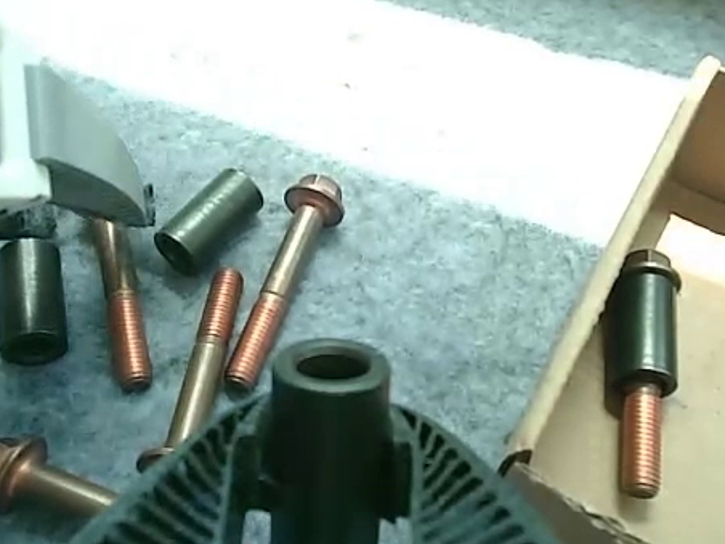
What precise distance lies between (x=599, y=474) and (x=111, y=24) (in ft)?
0.827

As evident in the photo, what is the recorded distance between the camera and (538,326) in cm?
22.6

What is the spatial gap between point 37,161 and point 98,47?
149 mm

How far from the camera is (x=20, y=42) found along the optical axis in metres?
0.166

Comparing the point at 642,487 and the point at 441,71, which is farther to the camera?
the point at 441,71

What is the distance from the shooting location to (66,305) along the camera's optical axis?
0.221 m

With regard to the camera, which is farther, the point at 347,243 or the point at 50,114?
the point at 347,243

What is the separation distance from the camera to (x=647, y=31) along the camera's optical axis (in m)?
0.319

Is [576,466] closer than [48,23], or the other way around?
[576,466]

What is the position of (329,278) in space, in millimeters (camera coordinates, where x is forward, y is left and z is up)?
(232, 11, -2)

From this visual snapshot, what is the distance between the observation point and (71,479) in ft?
0.601

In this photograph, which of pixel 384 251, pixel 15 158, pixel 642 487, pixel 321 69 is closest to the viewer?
pixel 15 158

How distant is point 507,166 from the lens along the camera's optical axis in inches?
10.50

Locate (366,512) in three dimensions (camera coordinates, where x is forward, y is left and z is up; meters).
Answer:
(0.115, -0.001, -0.039)

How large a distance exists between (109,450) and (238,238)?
3.08 inches

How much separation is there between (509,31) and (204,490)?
265mm

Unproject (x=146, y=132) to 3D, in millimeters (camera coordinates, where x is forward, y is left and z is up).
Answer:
(266, 79, 51)

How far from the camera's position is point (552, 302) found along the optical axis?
0.232m

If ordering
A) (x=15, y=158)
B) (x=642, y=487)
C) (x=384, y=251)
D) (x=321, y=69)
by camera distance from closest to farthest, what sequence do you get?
(x=15, y=158)
(x=642, y=487)
(x=384, y=251)
(x=321, y=69)

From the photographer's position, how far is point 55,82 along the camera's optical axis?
0.171 m

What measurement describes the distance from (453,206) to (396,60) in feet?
0.262

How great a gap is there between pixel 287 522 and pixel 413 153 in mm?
176

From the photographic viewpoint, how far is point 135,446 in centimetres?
19.7
